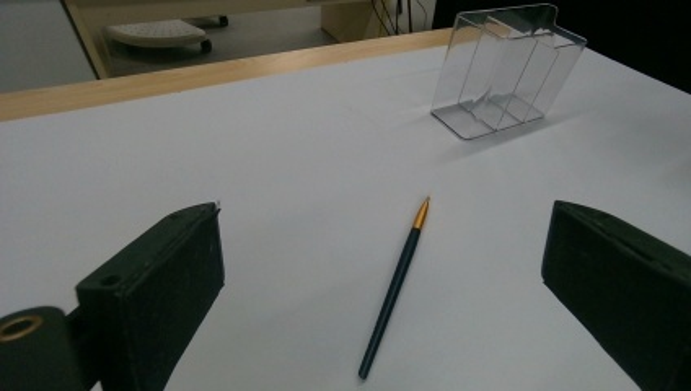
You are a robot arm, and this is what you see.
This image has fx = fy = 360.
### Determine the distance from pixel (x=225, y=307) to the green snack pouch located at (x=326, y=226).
No green snack pouch in view.

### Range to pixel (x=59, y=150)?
29.1 cm.

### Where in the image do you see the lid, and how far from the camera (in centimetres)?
Not in the image.

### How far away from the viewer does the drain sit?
No drain visible.

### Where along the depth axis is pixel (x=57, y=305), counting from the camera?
20.0 cm.

